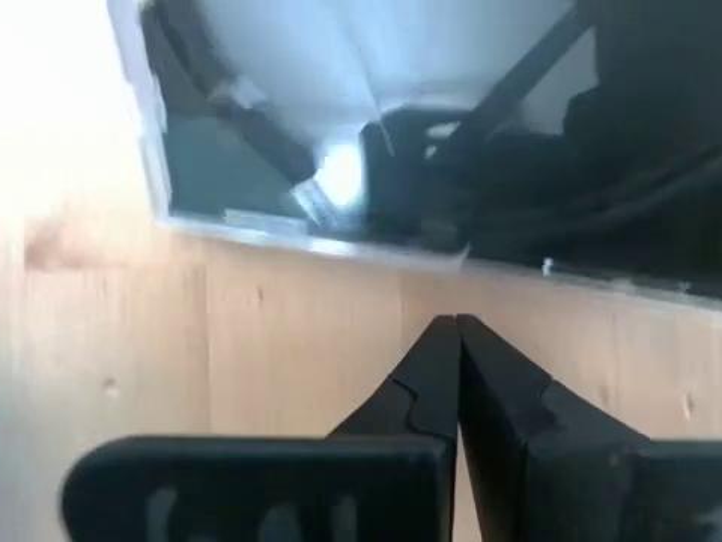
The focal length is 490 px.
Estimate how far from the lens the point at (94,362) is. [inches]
4.9in
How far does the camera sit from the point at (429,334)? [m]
0.095m
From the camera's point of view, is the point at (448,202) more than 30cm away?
Nope
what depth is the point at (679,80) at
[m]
0.098m
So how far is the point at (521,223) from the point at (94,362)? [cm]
10.8cm
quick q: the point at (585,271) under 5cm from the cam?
Nope
